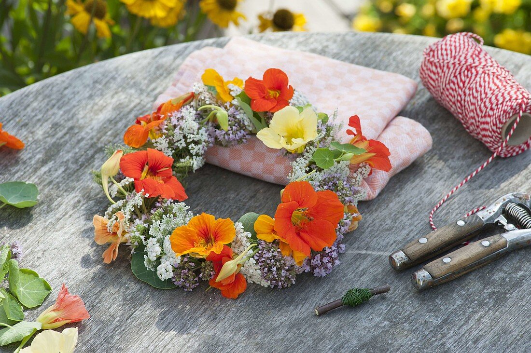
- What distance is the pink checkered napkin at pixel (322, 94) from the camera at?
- 0.814 metres
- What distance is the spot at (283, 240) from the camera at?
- 0.654 metres
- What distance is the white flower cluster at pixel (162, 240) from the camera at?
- 0.685 metres
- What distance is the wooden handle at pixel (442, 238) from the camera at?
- 0.686 metres
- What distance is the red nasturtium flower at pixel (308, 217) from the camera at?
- 0.671 metres
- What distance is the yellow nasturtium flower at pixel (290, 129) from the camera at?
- 0.712 metres
